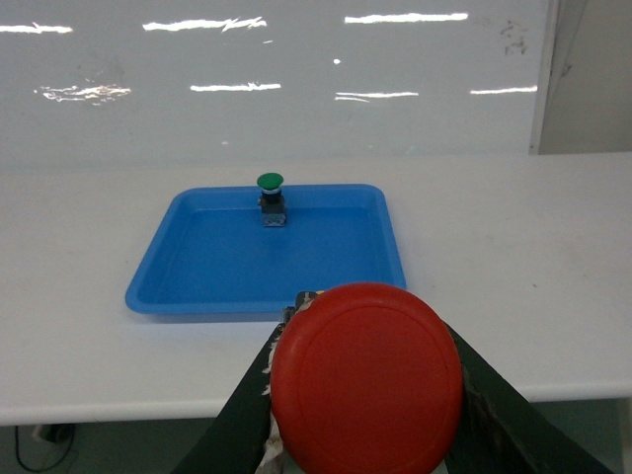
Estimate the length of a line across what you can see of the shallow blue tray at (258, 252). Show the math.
Real size ≈ 32.3 cm
Endpoints: (144, 256), (396, 249)
Size in pixels = √((396 - 144)² + (256 - 249)²) = 252 px
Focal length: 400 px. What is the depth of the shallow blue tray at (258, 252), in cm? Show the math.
Depth = focal length × real size / size in pixels = 400 × 32.3 / 252 = 51.3 cm
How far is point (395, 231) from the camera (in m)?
0.59
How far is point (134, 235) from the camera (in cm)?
59.1
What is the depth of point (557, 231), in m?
0.59
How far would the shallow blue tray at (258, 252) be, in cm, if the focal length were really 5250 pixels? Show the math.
Depth = focal length × real size / size in pixels = 5250 × 32.3 / 252 = 672.9 cm
